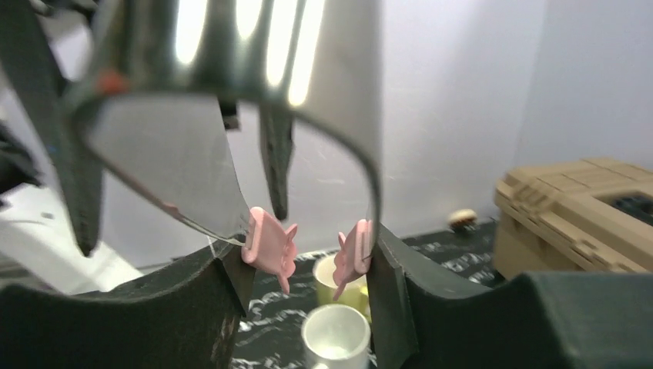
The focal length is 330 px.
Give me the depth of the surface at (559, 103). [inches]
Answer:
Looks like 27.1 in.
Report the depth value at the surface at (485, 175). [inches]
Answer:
It's about 32.3 in away.
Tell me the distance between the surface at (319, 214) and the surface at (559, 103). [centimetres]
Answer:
Roughly 55.7 cm.
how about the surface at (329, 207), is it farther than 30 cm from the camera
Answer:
Yep.
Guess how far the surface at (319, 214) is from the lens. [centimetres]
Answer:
Maybe 75.2 cm.
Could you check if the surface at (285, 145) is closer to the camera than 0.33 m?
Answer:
Yep.
